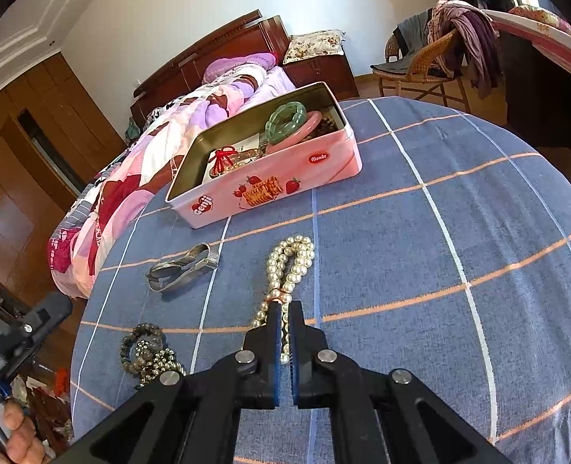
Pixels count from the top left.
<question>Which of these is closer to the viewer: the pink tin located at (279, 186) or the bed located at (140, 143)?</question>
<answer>the pink tin</answer>
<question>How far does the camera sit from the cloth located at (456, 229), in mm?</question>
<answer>131 mm</answer>
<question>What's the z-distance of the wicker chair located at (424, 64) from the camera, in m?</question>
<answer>0.685 m</answer>
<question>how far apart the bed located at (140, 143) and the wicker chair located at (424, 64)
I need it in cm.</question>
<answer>133.7 cm</answer>
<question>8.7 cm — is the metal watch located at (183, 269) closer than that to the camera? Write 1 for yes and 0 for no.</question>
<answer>0</answer>
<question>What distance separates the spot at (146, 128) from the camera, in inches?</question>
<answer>82.2 in</answer>
